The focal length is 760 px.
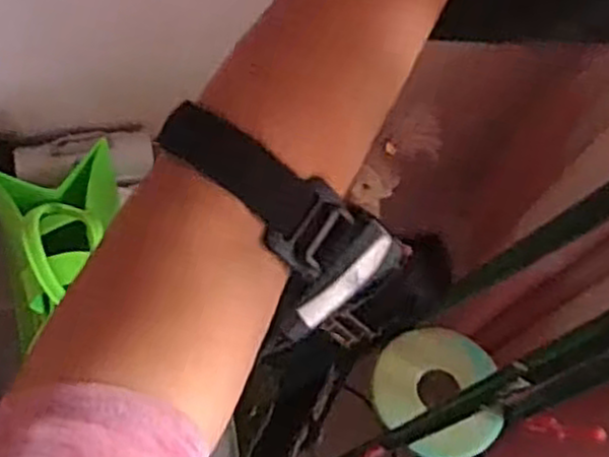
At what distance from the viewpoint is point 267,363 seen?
107.4 centimetres

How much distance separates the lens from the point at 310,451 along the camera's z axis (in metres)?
1.110

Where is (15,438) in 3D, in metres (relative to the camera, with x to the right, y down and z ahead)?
(-0.090, 0.065, 0.225)

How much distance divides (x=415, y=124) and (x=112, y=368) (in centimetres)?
85.0

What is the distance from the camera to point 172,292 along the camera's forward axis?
271mm

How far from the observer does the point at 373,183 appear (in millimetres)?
1064

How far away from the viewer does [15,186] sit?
3.119 ft

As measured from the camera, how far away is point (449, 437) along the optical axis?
77.4cm

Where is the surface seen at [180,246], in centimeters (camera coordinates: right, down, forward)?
(-4.7, 0.7, 27.8)

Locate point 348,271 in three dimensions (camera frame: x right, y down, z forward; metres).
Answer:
(0.018, 0.019, 0.354)

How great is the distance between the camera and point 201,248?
0.924 feet

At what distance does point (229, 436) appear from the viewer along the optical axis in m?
1.073

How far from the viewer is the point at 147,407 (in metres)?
0.239
